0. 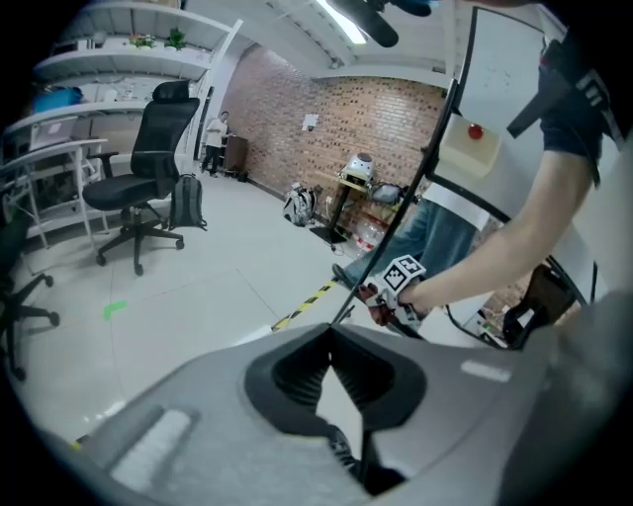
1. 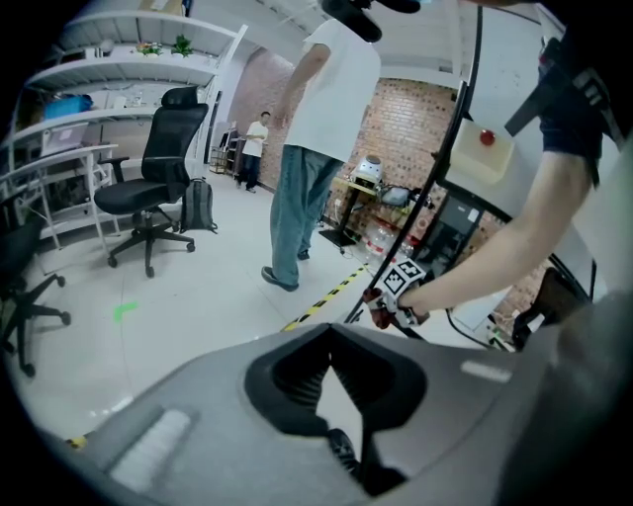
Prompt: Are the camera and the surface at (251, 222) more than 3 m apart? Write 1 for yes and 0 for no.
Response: 0

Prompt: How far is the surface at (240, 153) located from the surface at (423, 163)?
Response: 3.67 m.

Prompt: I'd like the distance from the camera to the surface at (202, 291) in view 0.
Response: 0.66 m.

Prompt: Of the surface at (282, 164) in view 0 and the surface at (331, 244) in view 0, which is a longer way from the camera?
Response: The surface at (282, 164) in view 0.

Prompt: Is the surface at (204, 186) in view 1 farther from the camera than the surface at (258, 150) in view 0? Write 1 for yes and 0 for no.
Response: 0

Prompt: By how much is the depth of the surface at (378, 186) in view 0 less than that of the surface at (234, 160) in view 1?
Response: 1.66 m.

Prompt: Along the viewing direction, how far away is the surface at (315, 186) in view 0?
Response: 2.12 m.

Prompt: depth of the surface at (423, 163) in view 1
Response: 1.30 m.

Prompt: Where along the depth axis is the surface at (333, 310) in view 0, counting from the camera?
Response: 0.87 m.

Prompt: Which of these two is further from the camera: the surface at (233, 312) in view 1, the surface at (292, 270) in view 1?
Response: The surface at (292, 270) in view 1.

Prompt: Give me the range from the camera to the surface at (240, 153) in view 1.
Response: 2.89 m.

